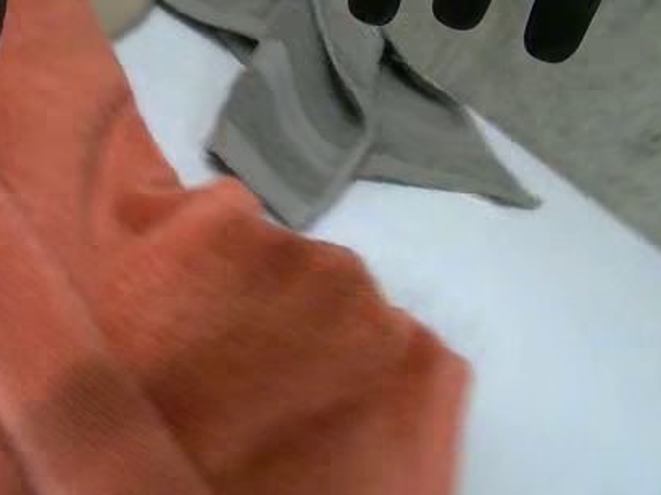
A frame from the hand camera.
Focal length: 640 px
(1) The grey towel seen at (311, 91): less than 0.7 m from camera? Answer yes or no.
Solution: Yes
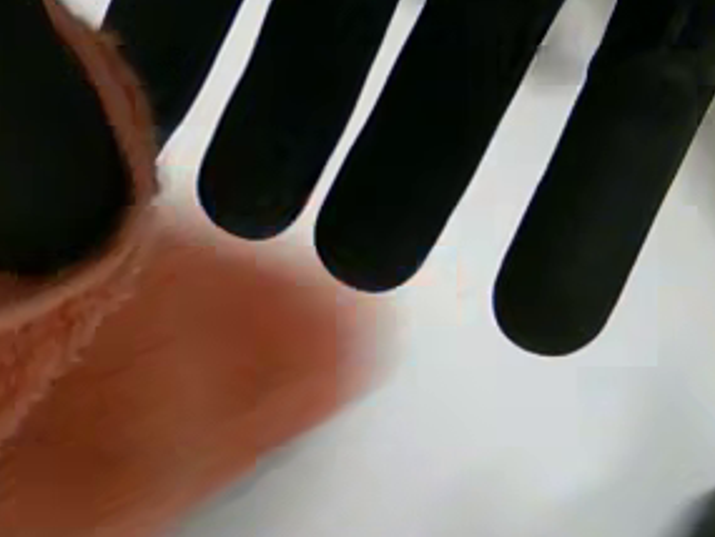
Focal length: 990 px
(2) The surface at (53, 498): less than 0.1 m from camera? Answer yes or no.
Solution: No
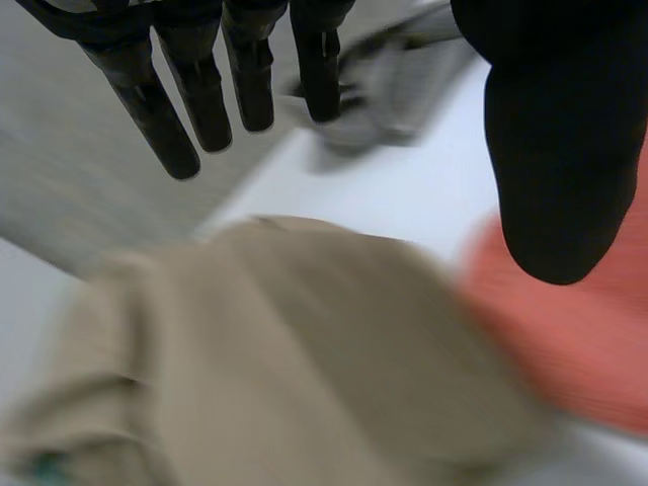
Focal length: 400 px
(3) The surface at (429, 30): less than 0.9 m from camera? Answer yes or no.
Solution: Yes
